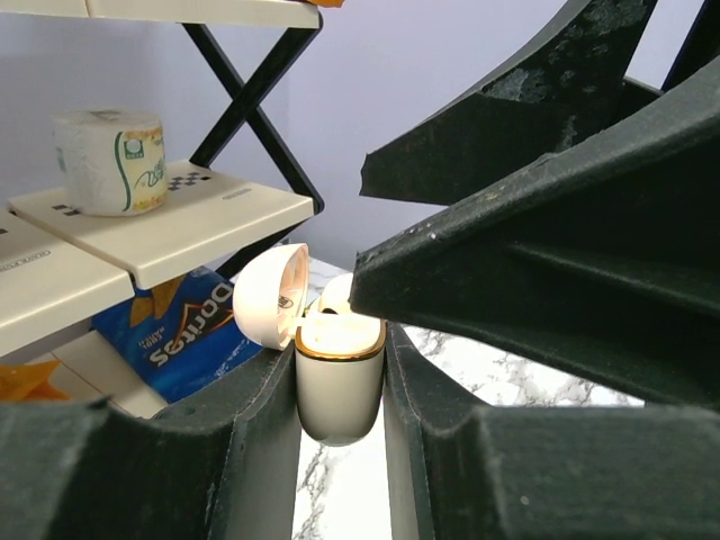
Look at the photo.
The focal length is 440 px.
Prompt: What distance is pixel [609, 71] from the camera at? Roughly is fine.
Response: I'd say 0.13 meters.

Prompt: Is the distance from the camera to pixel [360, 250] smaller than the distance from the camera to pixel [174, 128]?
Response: no

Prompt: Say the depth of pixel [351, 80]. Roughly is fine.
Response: It's 0.75 meters away.

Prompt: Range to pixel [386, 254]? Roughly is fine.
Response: Close to 0.10 meters.

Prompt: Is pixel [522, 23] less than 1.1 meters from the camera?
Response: yes

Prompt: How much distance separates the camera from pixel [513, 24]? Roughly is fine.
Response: That's 0.59 meters.

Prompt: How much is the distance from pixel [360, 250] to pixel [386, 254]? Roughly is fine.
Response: Around 0.79 meters.

